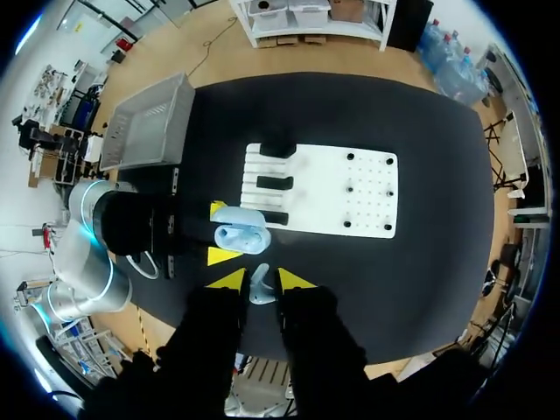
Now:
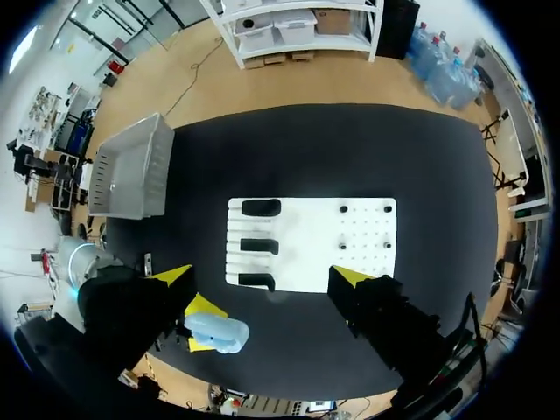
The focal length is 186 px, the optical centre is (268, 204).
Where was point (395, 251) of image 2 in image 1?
[397, 200]
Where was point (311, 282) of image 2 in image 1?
[320, 222]
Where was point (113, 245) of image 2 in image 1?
hidden
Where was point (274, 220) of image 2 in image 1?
[288, 163]
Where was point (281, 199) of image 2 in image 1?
[296, 144]
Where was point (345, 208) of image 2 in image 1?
[352, 156]
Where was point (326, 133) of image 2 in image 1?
[336, 96]
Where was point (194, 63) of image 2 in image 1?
[206, 40]
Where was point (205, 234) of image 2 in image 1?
[221, 177]
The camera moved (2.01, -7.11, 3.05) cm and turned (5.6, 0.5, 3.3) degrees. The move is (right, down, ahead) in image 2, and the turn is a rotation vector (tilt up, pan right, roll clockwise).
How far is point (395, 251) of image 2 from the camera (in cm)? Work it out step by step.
Same point in image 1: (397, 200)
Lens distortion: too large to triangulate
Depth ≈ 25.4 cm
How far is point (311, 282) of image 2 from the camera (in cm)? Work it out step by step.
Same point in image 1: (320, 222)
Lens distortion: too large to triangulate
Depth ≈ 27.8 cm
